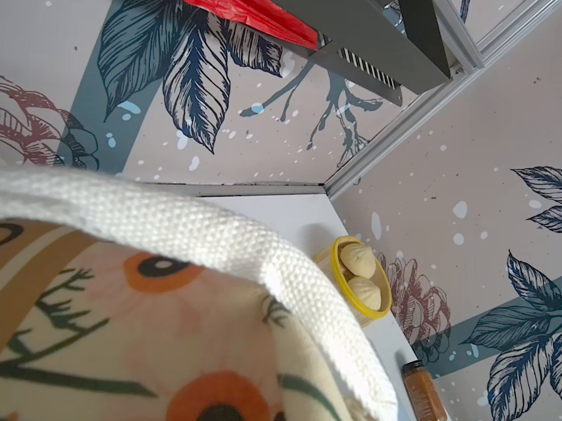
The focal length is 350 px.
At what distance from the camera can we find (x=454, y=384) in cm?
79.4

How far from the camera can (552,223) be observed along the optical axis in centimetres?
66.0

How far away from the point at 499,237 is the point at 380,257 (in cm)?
27.7

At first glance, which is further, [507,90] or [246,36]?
[507,90]

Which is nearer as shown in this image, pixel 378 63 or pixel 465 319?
pixel 378 63

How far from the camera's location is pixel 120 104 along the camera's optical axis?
0.433 metres

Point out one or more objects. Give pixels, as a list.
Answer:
- ribbed loop handle (176, 225)

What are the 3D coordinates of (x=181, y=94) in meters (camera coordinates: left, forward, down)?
(0.128, 0.471, -0.139)

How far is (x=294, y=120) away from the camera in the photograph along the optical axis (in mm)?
650

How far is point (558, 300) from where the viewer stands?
0.658 m

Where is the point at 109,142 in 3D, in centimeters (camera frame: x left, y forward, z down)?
(21.9, 46.8, -8.1)

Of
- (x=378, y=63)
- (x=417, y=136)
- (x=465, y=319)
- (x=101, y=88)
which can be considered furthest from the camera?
(x=417, y=136)

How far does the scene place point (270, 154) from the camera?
2.300 feet

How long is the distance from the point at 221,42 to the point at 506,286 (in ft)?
2.292

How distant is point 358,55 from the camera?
28.4 cm

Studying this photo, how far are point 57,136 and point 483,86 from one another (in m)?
0.770

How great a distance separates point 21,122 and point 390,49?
1.228 feet

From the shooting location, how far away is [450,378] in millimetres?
797
